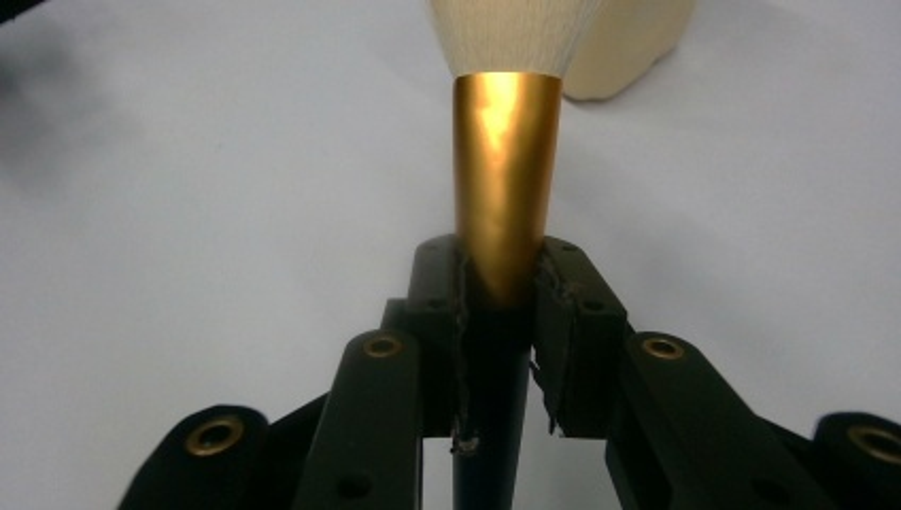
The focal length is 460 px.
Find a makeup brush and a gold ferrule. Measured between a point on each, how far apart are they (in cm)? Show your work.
Makeup brush: at (508, 39), depth ≈ 7.7 cm
Gold ferrule: at (504, 100), depth ≈ 8.0 cm
Difference across the image ≈ 0.9 cm
Depth difference = 8.0 - 7.7 = 0.3 cm
Total distance = √(difference across the image² + depth difference²) = √(0.9² + 0.3²) = 0.9 cm
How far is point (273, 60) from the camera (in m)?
0.288
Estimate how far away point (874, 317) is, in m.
0.180
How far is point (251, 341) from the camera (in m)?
0.206
